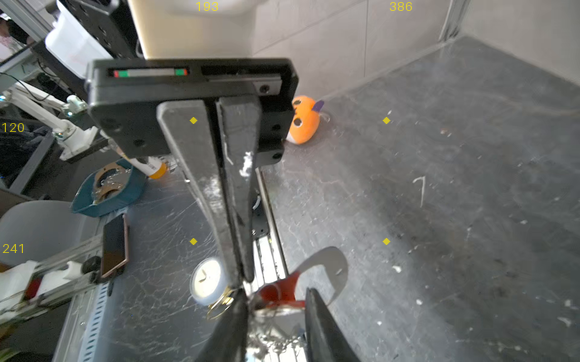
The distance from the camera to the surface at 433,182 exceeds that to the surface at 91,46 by 22.2 cm.
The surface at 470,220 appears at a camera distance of 36.5 cm.
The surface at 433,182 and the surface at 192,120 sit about 49.0 cm from each other.
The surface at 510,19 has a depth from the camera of 52.5 cm.
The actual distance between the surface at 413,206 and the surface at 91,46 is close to 52.9 cm.
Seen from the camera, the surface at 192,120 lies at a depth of 8.6 cm.
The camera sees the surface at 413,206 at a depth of 40.8 cm.
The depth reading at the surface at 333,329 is 6.7 cm.
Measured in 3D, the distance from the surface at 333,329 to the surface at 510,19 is 85.9 cm.
